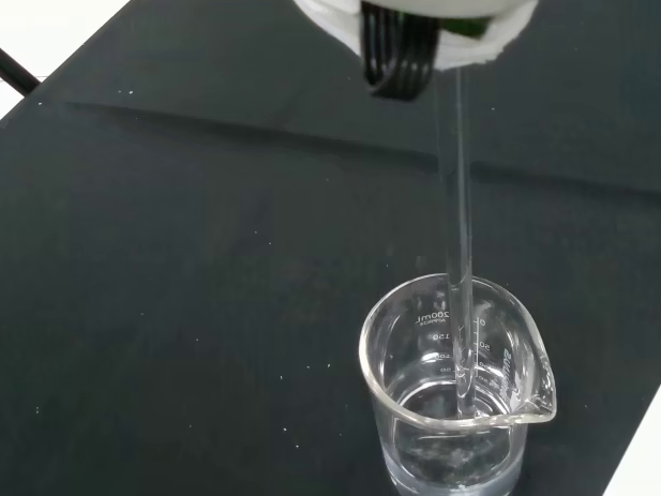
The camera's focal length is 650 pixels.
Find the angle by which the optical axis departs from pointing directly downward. ~41°
